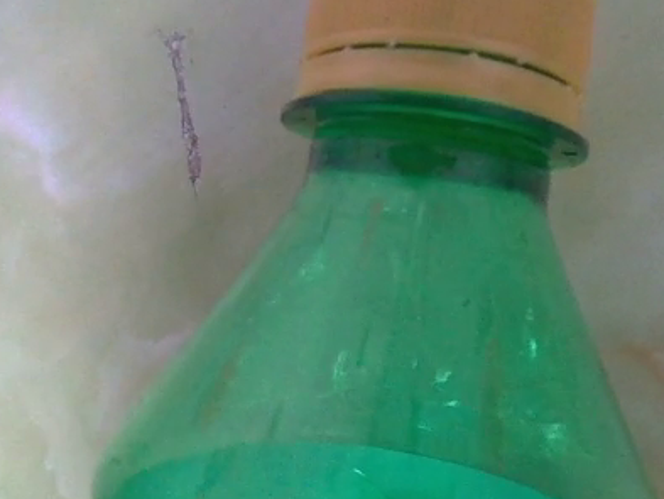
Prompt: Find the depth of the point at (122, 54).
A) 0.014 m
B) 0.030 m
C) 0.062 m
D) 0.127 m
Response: D

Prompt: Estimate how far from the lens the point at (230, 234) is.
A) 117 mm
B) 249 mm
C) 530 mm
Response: A

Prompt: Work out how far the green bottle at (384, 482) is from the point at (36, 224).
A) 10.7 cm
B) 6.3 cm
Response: A

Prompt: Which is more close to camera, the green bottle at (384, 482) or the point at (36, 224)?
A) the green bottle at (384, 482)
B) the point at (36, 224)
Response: A

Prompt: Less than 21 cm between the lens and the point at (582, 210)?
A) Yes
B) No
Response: A

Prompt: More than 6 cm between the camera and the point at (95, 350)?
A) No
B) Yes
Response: B

